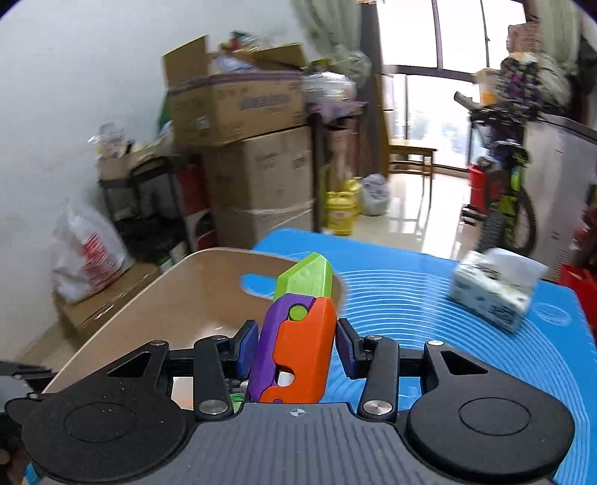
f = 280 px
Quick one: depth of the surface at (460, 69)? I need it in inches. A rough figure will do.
Approx. 76 inches
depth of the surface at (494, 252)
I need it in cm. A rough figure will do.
Approx. 34 centimeters
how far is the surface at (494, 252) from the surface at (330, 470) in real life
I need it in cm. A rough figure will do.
Approx. 41 centimeters
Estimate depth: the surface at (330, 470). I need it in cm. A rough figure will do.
Approx. 4 centimeters
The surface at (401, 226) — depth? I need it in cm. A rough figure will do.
Approx. 162 centimeters
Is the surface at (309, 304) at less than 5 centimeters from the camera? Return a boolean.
False
